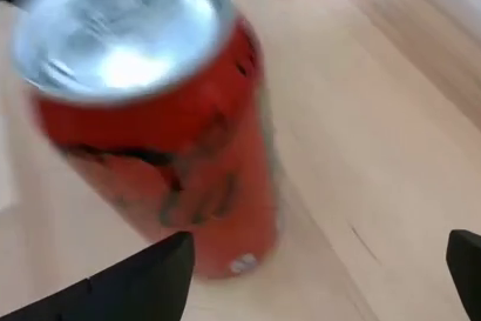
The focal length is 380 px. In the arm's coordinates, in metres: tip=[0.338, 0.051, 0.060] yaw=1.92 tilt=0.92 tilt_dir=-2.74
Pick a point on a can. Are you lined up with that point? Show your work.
Can: at (151, 129)
Spot straight below the gripper: (325, 307)
Offset right in the picture ~ -0.043 m
Offset up in the picture ~ 0.019 m
Picture right, in the arm's axes = (cos(yaw), sin(yaw)) = (cos(1.92), sin(1.92)) = (-0.342, 0.940)
Picture up, in the arm's axes = (-sin(yaw), cos(yaw)) = (-0.940, -0.342)
Move = offset right * picture right + offset up * picture up = -0.043 * (-0.342, 0.940) + 0.019 * (-0.940, -0.342) = (-0.003, -0.047) m
New position = tip + move = (0.338, 0.051) + (-0.003, -0.047) = (0.335, 0.004) m
Length of the move = sqrt((-0.003)**2 + (-0.047)**2) = 0.047 m
Lined up (within 0.02 m)? 0.047 >= 0.02, so no
